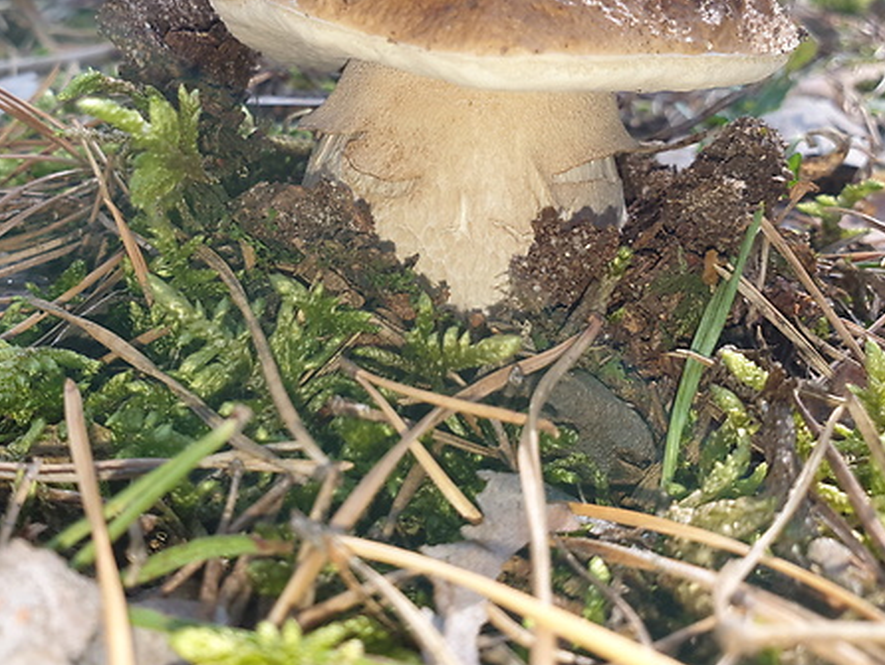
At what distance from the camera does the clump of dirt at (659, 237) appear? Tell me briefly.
Roughly 6.8in.
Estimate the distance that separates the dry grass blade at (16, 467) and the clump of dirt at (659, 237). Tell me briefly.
Looks like 4.0in.
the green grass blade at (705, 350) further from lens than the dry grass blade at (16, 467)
Yes.
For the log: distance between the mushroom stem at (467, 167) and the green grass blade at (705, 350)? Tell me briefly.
Estimated: 1.8in.
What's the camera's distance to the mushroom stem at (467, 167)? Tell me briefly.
The mushroom stem at (467, 167) sits about 6.5in away.
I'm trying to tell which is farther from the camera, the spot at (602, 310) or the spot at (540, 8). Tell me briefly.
The spot at (602, 310), it's more distant.
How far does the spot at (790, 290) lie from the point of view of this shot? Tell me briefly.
Maybe 6.6in.
